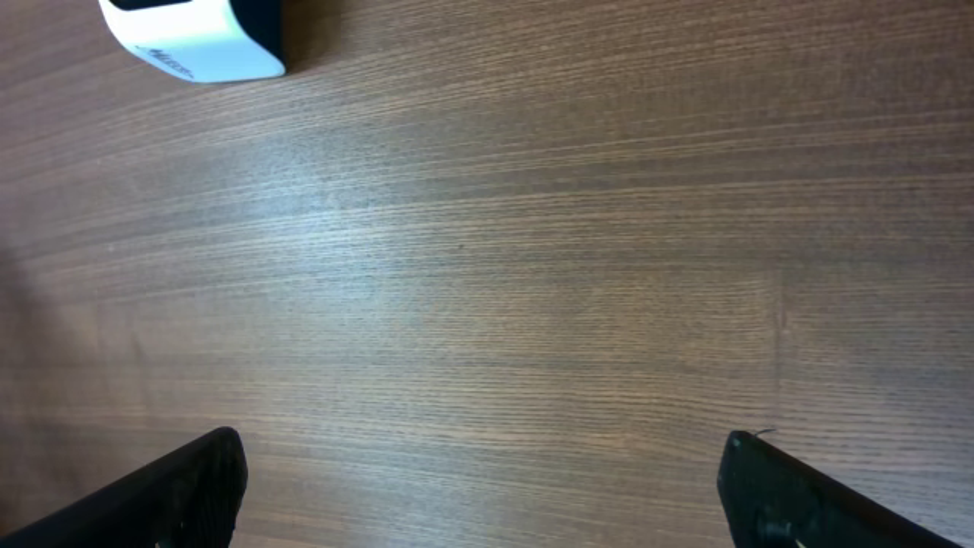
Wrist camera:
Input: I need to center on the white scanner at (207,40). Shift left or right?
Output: Left
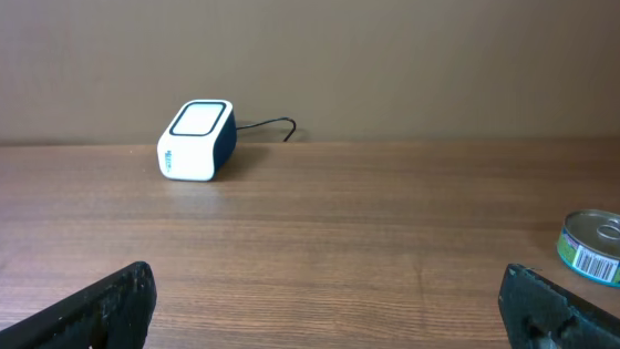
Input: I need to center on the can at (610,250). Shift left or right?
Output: Right
